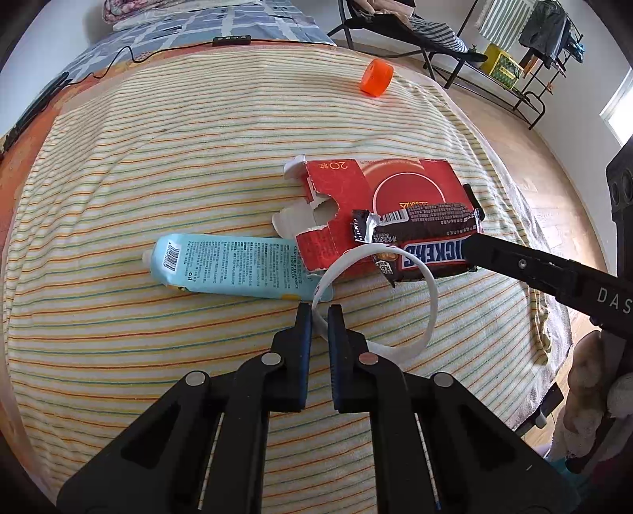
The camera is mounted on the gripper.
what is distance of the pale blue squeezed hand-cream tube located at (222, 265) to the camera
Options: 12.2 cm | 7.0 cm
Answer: 12.2 cm
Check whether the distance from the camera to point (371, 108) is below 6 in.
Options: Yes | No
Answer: No
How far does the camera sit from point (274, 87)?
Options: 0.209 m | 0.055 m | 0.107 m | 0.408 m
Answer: 0.209 m
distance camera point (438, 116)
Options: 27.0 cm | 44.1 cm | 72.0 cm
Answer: 27.0 cm
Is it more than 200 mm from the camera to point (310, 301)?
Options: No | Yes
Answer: No
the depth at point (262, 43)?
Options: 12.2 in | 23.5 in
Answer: 12.2 in
